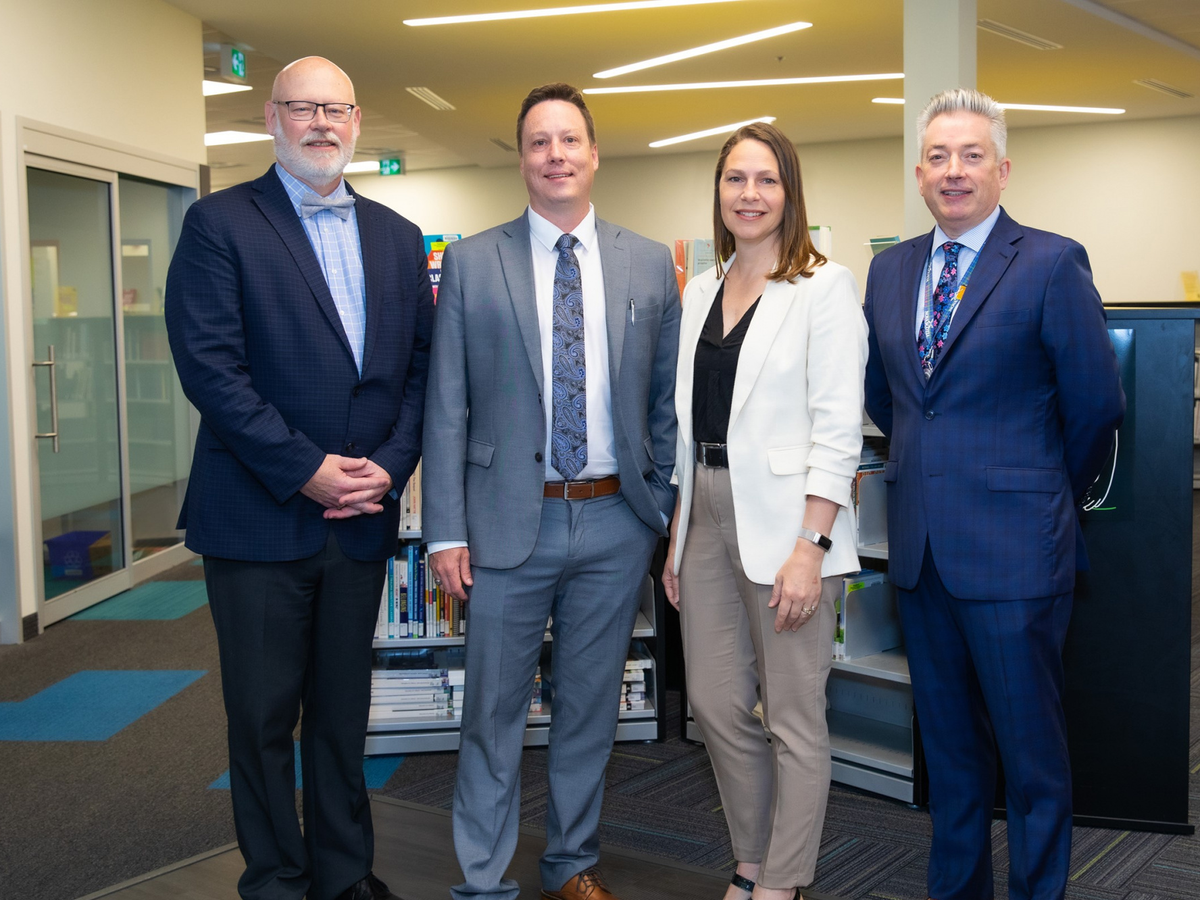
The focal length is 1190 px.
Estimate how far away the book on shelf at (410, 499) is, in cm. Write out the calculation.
Edge pixels: (422, 457), (420, 529)
Physical size ≈ 23.0 cm
Apparent size = sqrt((422 - 420)^2 + (529 - 457)^2) = 72 px
Depth = focal length * physical size / apparent size = 1190 * 23.0 / 72 = 380.1 cm
